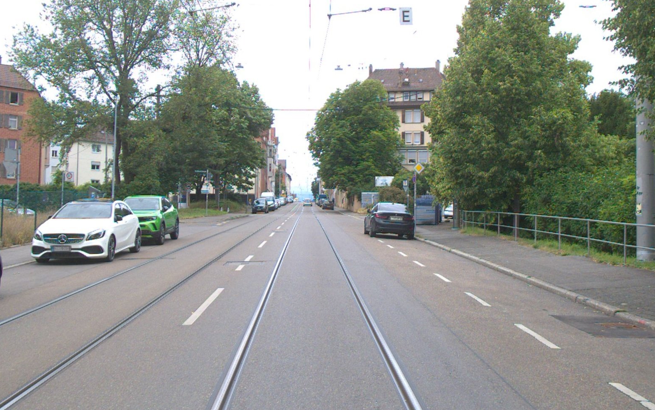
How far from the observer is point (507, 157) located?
2554cm

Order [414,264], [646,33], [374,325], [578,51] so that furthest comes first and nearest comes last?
[578,51] > [414,264] > [646,33] > [374,325]

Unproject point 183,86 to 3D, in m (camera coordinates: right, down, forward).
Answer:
(-10.27, -8.03, 48.39)

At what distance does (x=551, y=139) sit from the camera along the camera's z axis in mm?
24090

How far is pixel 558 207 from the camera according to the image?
74.9 ft

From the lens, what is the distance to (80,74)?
4889 centimetres

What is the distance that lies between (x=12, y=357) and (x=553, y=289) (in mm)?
9499

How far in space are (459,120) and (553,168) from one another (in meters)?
4.47

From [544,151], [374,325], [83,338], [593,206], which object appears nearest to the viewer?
[83,338]

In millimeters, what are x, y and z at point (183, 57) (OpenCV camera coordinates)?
(-10945, -10669, 51503)

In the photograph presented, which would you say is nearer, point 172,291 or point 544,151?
point 172,291

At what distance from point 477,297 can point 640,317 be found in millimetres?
2527

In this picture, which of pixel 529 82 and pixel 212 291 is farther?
pixel 529 82

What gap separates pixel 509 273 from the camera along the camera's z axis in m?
15.4

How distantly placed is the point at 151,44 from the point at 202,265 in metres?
44.7

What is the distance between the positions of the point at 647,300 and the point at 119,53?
4437cm

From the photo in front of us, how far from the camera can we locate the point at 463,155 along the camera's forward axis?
2587 cm

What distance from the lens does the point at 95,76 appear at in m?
50.7

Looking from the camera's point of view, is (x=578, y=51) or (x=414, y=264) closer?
(x=414, y=264)

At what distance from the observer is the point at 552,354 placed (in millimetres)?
7135

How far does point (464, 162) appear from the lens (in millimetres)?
26839

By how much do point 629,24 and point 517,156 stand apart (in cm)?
1291

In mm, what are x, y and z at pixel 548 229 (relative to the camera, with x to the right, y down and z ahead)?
(7574, 779, 23333)
